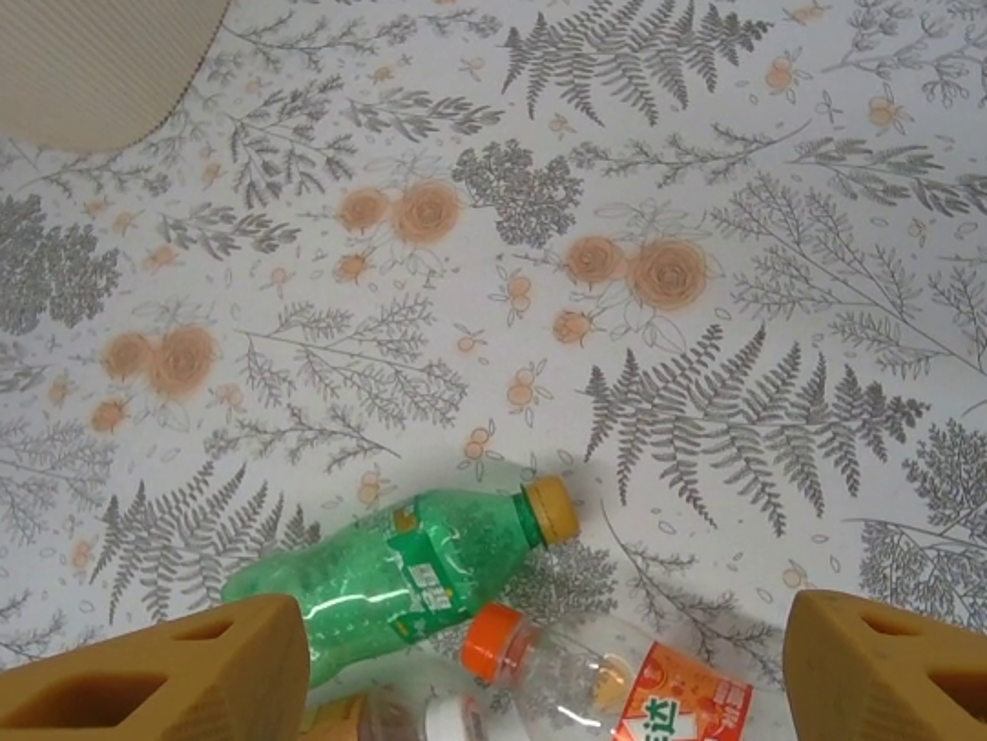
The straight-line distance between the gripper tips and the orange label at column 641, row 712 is 20 centimeters.
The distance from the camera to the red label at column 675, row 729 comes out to 26 centimeters.
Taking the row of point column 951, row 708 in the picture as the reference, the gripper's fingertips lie above it.
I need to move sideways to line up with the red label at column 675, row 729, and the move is 5 centimeters to the right.
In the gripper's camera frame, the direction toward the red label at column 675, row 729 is down.
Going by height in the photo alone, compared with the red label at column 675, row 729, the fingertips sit higher.
